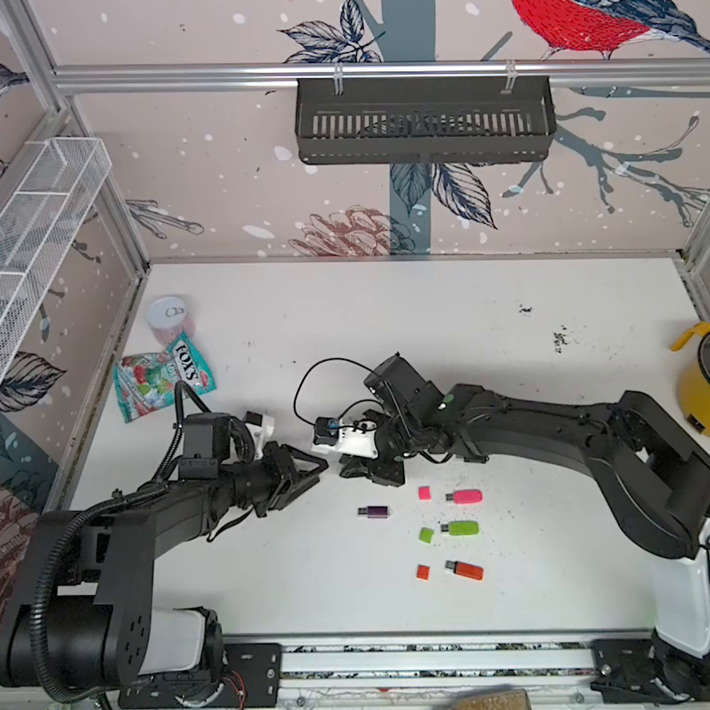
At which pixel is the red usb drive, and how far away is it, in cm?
(454, 565), 83.3 cm
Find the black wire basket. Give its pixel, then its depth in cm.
(402, 119), 108.1 cm
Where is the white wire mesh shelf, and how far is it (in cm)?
(5, 262), 80.0 cm
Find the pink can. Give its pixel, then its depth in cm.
(169, 318), 107.5 cm
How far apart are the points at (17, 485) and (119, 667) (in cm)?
58.1
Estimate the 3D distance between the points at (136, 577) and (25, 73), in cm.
83.0
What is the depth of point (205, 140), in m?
1.066
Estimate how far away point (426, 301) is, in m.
1.165
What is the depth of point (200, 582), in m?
0.822
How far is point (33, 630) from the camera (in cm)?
40.0
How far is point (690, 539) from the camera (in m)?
0.508
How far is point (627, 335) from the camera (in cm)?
110.7
